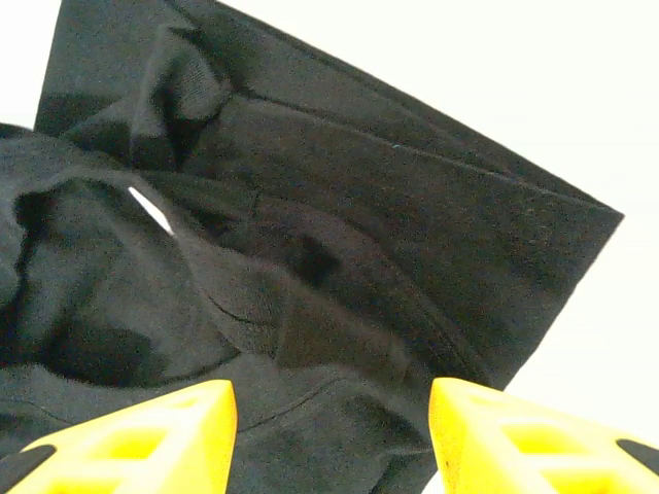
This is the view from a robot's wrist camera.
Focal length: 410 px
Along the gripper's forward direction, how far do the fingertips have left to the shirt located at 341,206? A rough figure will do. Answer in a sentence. Projected onto the approach axis, the distance from the fingertips to the shirt located at 341,206 comes to 7 cm.
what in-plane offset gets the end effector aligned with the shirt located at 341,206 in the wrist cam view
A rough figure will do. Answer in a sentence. For the TCP to aim directly at the shirt located at 341,206, the required in-plane correction is 0 cm to the right and 2 cm up.
